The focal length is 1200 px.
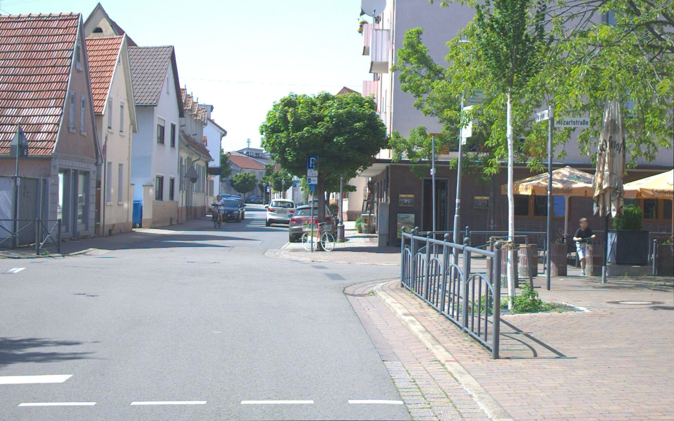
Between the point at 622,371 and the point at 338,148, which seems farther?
the point at 338,148

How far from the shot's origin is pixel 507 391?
9064 mm

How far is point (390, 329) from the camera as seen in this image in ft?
47.3

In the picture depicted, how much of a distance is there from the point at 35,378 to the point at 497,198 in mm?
31339

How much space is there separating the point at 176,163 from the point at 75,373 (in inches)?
2019

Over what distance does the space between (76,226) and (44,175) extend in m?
2.87

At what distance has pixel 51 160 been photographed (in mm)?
37587

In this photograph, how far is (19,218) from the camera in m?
33.4

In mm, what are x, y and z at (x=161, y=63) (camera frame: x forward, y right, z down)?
(60282, -8683, -7096)

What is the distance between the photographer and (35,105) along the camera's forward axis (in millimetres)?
38856

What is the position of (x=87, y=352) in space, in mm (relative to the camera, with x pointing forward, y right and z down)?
(11934, -2458, 1437)

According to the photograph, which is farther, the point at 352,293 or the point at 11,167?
the point at 11,167

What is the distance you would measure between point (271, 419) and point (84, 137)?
1315 inches

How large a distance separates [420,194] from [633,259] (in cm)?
1699

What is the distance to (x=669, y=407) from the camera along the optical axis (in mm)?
8267

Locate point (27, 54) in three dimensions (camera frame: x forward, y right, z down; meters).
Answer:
(40.31, -10.30, -5.05)

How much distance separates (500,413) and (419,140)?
27.3 metres

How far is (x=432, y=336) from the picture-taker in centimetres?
1286

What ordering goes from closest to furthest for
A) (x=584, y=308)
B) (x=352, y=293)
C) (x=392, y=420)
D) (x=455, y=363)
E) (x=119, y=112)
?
(x=392, y=420) < (x=455, y=363) < (x=584, y=308) < (x=352, y=293) < (x=119, y=112)

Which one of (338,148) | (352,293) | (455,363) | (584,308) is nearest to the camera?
(455,363)

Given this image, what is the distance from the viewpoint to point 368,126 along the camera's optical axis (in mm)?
37062

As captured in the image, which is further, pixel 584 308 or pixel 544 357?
pixel 584 308

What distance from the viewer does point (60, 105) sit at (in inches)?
1520
